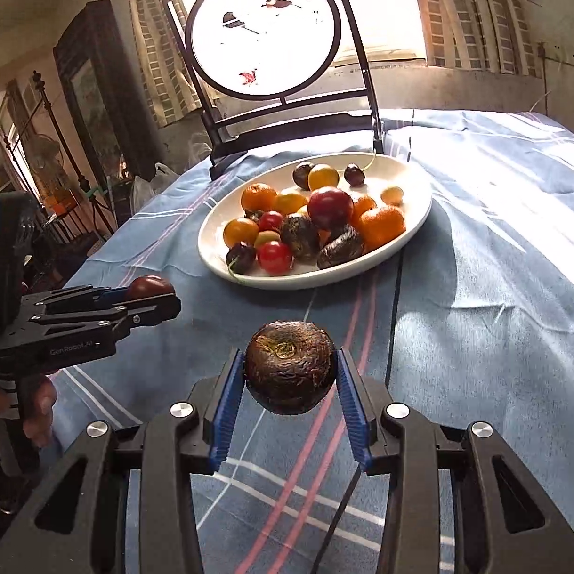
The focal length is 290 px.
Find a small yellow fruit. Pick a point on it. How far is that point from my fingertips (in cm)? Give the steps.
Where the fingertips would meet: at (293, 362), depth ≈ 12.9 cm
Small yellow fruit: at (321, 175), depth ≈ 32.9 cm
Ahead = object depth - fingertip depth = 32.9 - 12.9 = 20.0 cm
Right of the fingertips ≈ 3.6 cm
Down from the fingertips ≈ -16.5 cm
Total distance = √(ahead² + right² + down²) = √(20.0² + 3.6² + (-16.5)²) = 26.2 cm
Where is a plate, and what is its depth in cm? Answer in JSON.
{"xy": [387, 171], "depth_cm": 32.7}
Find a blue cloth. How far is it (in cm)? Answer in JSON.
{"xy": [525, 315], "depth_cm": 14.6}
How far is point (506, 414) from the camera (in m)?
0.121
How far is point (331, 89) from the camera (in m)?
1.015
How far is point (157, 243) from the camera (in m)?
0.412
